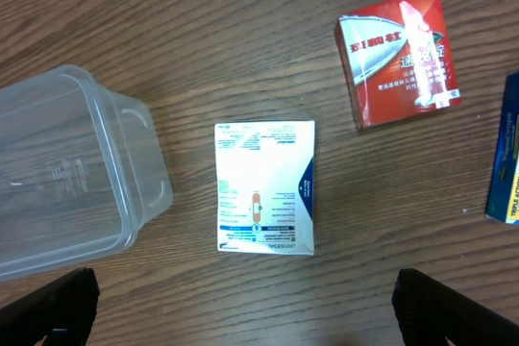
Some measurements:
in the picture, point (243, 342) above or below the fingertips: below
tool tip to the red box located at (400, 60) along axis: 17 centimetres
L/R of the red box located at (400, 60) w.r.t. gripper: right
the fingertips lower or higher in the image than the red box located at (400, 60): lower
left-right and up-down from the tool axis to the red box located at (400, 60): right 12 centimetres, up 5 centimetres
